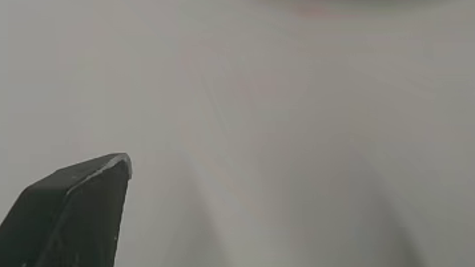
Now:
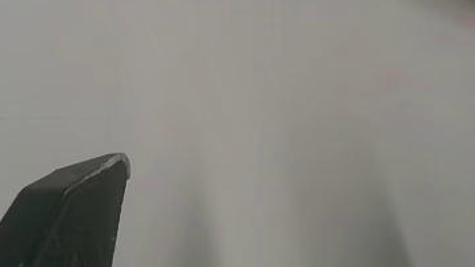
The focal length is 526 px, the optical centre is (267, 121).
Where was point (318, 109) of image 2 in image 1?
[179, 132]
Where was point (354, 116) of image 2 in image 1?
[215, 132]
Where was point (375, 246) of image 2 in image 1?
[251, 261]
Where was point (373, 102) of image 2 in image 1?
[232, 114]
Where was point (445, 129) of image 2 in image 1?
[305, 128]
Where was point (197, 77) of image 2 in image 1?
[53, 123]
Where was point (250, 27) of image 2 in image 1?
[101, 59]
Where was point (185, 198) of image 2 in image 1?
hidden
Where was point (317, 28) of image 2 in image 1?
[168, 48]
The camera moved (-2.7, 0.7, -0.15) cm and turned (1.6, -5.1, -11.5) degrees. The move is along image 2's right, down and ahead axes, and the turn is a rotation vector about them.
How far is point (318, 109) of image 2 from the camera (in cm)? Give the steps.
Same point in image 1: (179, 132)
Lens distortion: small
Without the rotation = (179, 132) rotated by (-1.6, 5.1, 11.5) degrees = (224, 133)
Parallax in x = 224 - 318 = -94 px
Pixels from centre = 224 - 267 = -43 px
Depth = (focal length * move right - pixels from centre * move ahead) / parallax = (526 * (-2.7) - (-43) * (-0.15)) / (-94) = (-1420.2 - 6.45) / (-94) = -1426.65 / (-94) = 15.2 cm
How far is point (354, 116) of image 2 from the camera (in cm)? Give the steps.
Same point in image 1: (215, 132)
Lens distortion: small
Without the rotation = (215, 132) rotated by (-1.6, 5.1, 11.5) degrees = (259, 141)
Parallax in x = 259 - 354 = -95 px
Pixels from centre = 259 - 267 = -8 px
Depth = (focal length * move right - pixels from centre * move ahead) / parallax = (526 * (-2.7) - (-8) * (-0.15)) / (-95) = (-1420.2 - 1.2) / (-95) = -1421.4 / (-95) = 15.0 cm
